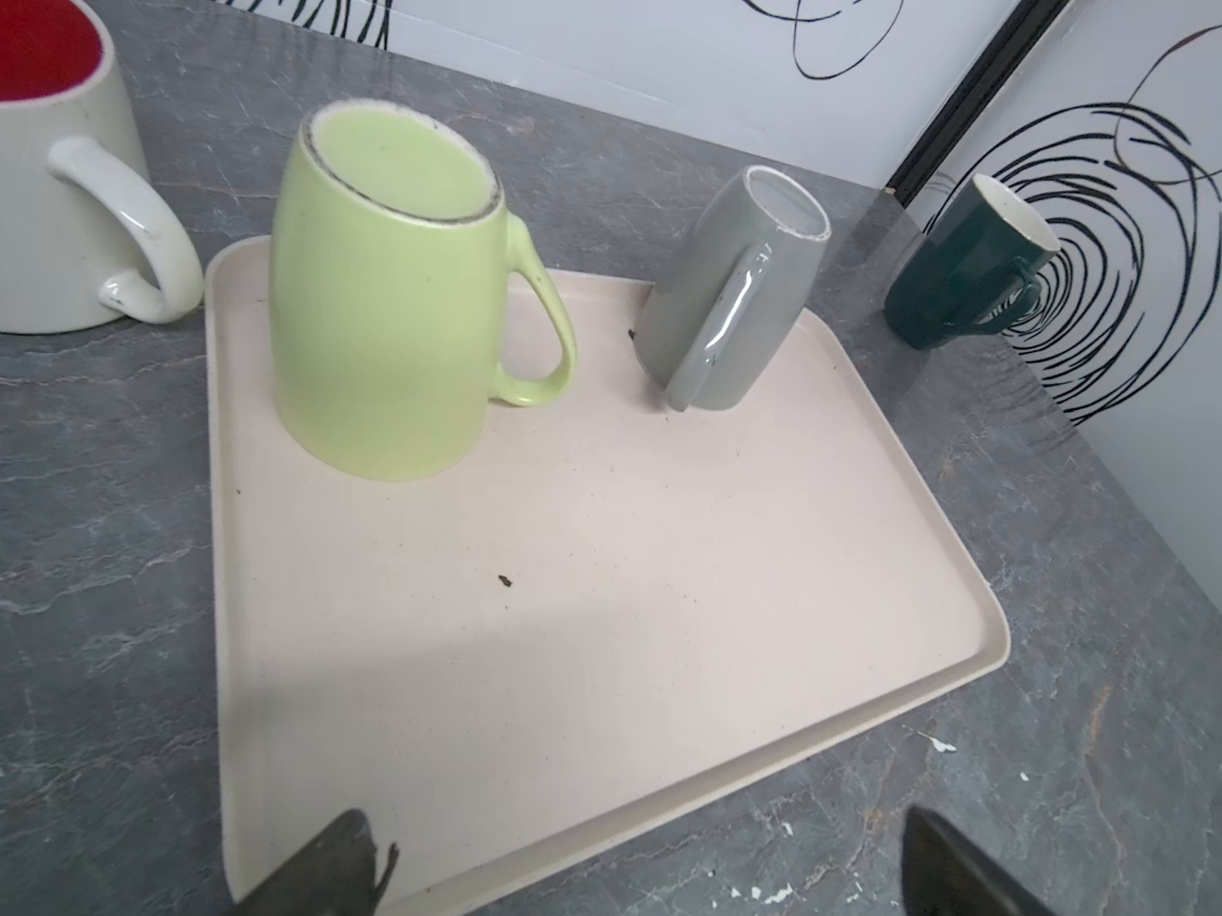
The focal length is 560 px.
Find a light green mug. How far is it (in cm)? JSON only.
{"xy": [397, 236], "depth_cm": 16.3}
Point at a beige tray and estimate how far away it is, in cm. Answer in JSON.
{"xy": [750, 597], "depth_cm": 28.2}
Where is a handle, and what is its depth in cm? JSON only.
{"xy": [78, 162], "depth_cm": 16.9}
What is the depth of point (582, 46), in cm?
48.5
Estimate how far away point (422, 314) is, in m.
0.180
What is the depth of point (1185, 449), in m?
0.547
